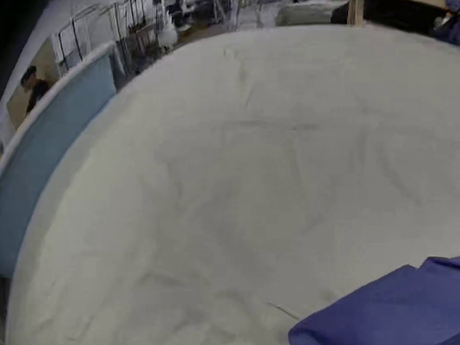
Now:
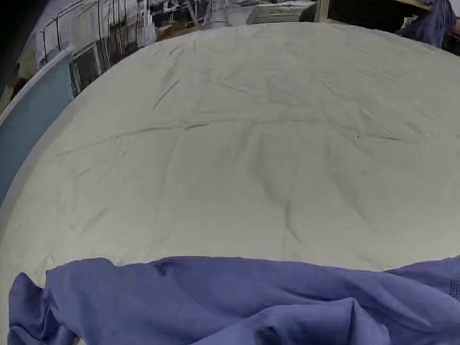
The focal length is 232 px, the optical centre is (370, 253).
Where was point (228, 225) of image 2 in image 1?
[383, 216]
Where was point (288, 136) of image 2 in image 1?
[401, 148]
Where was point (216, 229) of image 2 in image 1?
[373, 218]
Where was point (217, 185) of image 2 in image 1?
[361, 184]
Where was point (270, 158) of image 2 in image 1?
[395, 165]
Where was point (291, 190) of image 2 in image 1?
[419, 192]
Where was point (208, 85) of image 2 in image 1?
[300, 89]
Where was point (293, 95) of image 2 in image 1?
[387, 109]
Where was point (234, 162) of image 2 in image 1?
[367, 166]
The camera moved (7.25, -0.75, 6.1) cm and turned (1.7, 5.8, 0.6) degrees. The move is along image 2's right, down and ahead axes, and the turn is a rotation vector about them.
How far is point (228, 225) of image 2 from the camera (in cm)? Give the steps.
Match in image 1: (383, 216)
Lens distortion: too large to triangulate
Estimated depth ≈ 11.6 cm
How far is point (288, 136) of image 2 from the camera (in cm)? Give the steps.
Match in image 1: (401, 148)
Lens distortion: too large to triangulate
Estimated depth ≈ 16.1 cm
